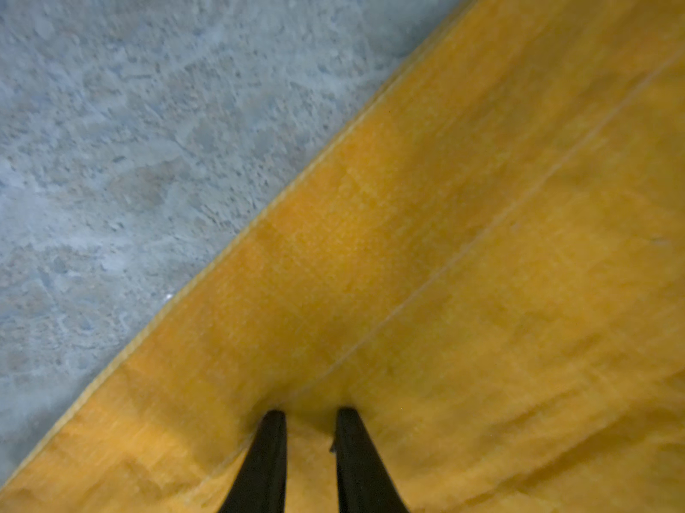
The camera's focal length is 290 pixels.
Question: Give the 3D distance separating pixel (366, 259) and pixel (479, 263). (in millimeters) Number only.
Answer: 32

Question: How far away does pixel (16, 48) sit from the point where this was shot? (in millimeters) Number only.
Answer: 70

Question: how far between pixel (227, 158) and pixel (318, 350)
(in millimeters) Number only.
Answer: 60

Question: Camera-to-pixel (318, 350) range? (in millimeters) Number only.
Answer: 86

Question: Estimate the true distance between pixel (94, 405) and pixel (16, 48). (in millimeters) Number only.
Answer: 102

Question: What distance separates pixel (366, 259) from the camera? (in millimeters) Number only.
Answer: 83

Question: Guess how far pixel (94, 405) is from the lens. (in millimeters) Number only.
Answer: 86

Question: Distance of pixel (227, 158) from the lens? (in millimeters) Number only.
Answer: 80

